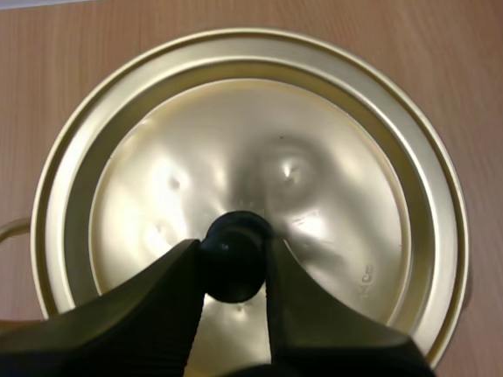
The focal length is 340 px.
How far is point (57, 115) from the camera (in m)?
0.250
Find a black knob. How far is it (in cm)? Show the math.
Pixel: (235, 254)
Edge pixels: (225, 302), (240, 211)
Apparent size = √((240 − 225)² + (302 − 211)²) = 92 px
Real size ≈ 3.4 cm
Depth = focal length × real size ÷ apparent size = 340 × 3.4 ÷ 92 = 12.6 cm
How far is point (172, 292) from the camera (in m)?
0.092
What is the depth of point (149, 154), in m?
0.156
